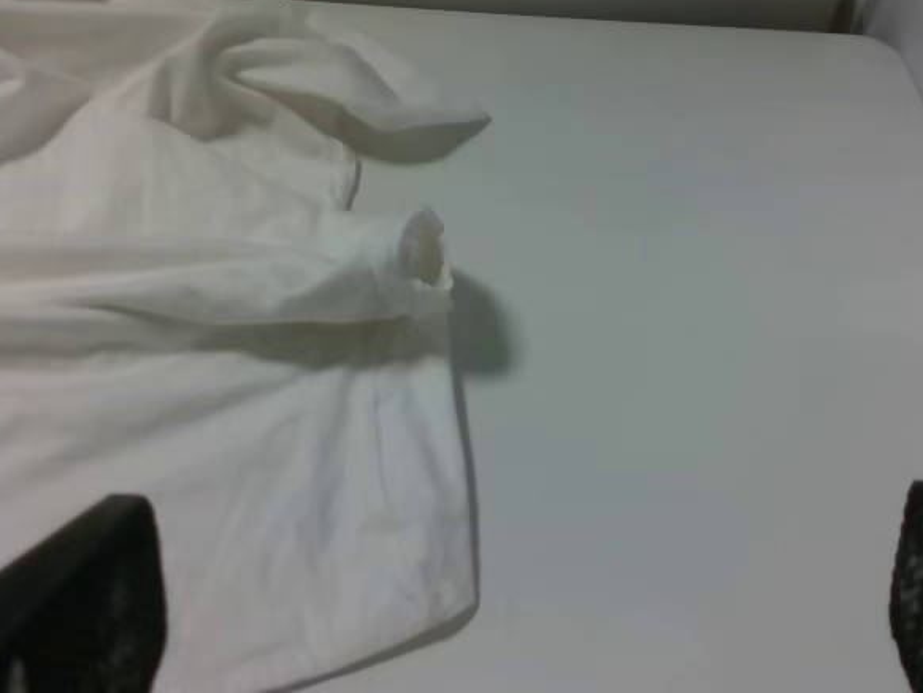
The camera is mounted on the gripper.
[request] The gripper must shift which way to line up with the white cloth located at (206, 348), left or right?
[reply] Left.
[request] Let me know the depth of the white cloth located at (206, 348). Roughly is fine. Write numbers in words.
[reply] Four hundred forty-three millimetres.
